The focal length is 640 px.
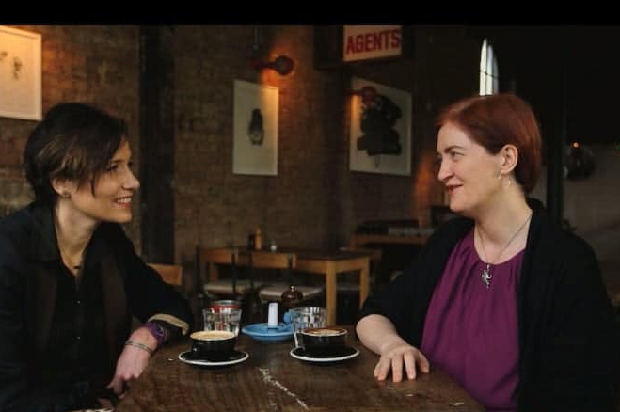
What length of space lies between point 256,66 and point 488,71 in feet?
21.8

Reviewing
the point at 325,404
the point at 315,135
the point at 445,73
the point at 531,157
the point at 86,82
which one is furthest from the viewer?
the point at 445,73

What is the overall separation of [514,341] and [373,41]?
5296mm

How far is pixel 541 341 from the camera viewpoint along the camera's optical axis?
1472 millimetres

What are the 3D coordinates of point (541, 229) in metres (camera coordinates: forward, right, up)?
(1.57, 0.56, -0.06)

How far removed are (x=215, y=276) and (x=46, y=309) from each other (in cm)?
402

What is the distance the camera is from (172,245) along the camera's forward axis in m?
5.77

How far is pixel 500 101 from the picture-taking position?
160 cm

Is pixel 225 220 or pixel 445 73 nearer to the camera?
pixel 225 220

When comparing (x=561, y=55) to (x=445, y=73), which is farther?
(x=445, y=73)

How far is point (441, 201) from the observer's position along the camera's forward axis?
435 inches

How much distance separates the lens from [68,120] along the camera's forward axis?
5.80ft

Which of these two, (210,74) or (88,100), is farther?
(210,74)

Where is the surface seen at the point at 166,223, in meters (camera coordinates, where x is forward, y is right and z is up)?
(5.70, -1.30, -0.16)

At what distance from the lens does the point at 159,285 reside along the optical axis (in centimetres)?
211

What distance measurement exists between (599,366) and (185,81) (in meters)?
5.13

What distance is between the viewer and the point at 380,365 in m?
1.44

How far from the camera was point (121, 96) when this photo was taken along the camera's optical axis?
5412 mm

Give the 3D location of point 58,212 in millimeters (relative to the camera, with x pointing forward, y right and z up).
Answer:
(1857, -744, -18)

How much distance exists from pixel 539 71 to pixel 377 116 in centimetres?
332

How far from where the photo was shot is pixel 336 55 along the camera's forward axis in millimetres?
7026

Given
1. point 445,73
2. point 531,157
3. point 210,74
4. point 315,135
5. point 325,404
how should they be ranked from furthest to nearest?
point 445,73
point 315,135
point 210,74
point 531,157
point 325,404

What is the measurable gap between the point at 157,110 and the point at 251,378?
180 inches
